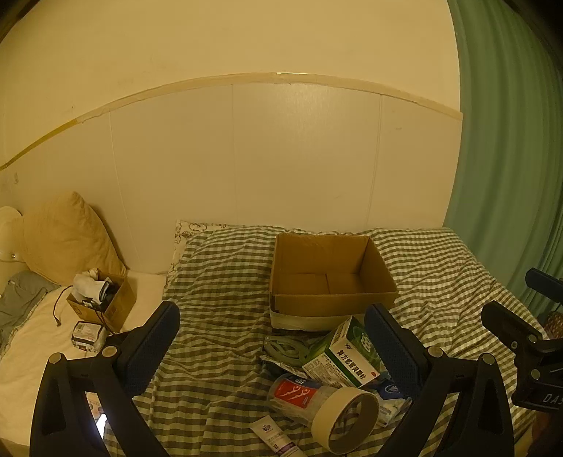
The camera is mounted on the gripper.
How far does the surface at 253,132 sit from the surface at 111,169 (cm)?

about 45.0 centimetres

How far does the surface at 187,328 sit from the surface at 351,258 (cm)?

about 37.3 centimetres

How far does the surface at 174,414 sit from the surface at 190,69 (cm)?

about 68.2 centimetres

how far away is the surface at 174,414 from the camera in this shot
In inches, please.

about 7.0 inches

